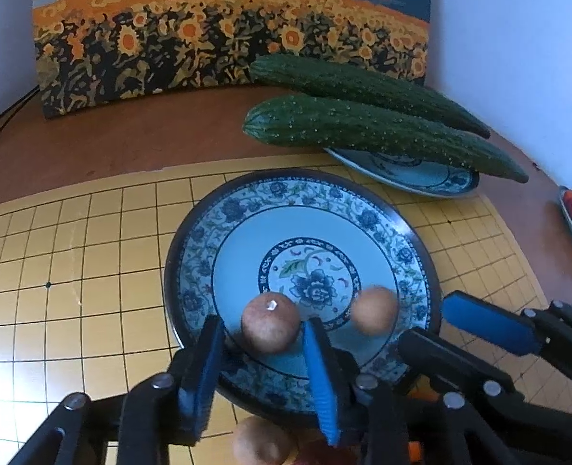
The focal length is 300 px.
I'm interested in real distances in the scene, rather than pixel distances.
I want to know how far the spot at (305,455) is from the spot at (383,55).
0.413 m

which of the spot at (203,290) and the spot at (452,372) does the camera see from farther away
The spot at (203,290)

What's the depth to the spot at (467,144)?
0.196 m

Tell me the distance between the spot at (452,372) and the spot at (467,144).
0.180 m

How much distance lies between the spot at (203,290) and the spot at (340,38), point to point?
0.323 m

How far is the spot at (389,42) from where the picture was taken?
0.316 m

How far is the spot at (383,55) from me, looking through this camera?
0.325 m

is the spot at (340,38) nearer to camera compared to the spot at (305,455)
No

